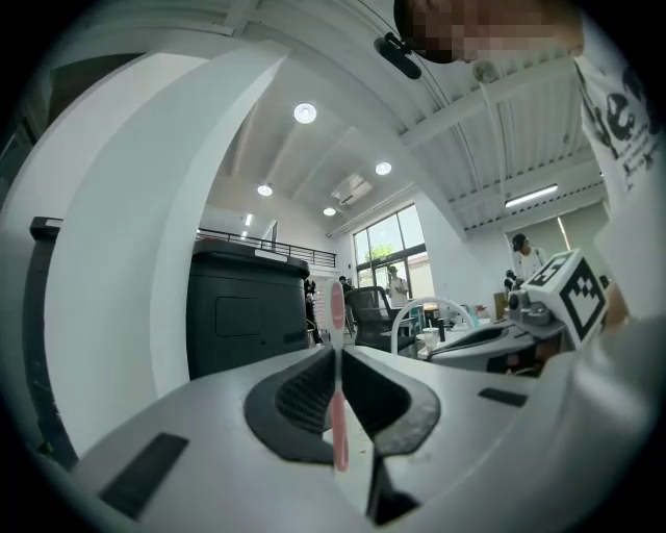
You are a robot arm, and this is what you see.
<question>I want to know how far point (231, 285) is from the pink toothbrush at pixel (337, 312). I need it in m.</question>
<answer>Approximately 0.49 metres.</answer>
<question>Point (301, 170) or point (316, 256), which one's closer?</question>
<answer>Point (301, 170).</answer>
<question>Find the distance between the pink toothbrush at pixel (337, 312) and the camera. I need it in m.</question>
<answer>Approximately 0.10 metres.</answer>
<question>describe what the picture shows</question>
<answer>A fisheye view from a gripper holding a slim pink and white item upright in a bright white room with a big dark bin-like container, an office chair, a few people and a tall window.</answer>
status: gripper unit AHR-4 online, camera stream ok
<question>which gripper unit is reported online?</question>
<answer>AHR-4</answer>
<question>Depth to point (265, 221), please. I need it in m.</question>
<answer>Approximately 6.02 metres.</answer>
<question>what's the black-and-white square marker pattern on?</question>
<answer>a white boxy block on the right</answer>
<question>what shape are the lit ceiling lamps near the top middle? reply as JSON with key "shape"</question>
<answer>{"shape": "round"}</answer>
